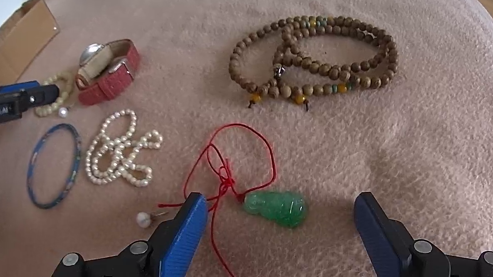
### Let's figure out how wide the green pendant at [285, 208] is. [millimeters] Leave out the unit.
14

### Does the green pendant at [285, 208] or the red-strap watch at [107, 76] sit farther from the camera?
red-strap watch

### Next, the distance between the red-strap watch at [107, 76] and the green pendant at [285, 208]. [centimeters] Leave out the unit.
15.0

